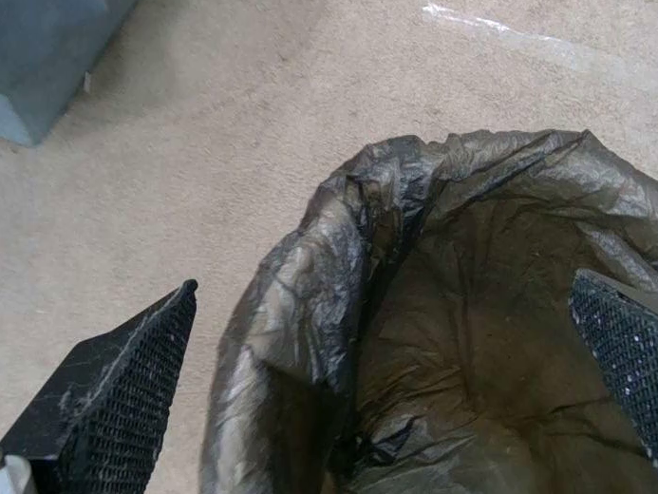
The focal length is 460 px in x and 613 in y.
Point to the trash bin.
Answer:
(480, 303)

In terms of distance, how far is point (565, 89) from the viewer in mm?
621

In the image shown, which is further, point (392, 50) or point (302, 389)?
point (392, 50)

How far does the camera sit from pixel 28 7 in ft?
1.438

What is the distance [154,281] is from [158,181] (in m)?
0.096

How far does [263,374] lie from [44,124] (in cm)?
48.4

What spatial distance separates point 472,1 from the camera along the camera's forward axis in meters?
0.708

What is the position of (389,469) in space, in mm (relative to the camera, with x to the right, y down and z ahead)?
(54, 149, 410)

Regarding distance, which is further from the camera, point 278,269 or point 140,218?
point 140,218

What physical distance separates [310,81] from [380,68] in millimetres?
98

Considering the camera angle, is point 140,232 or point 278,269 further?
point 140,232

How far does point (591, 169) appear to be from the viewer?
21.7cm

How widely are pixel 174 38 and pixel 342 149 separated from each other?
10.42 inches

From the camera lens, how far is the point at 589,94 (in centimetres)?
61.5

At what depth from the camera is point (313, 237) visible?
206 mm

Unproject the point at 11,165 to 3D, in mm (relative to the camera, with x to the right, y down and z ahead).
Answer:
(-355, -68, 530)

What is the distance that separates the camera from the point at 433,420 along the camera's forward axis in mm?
423

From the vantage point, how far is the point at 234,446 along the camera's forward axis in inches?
6.83
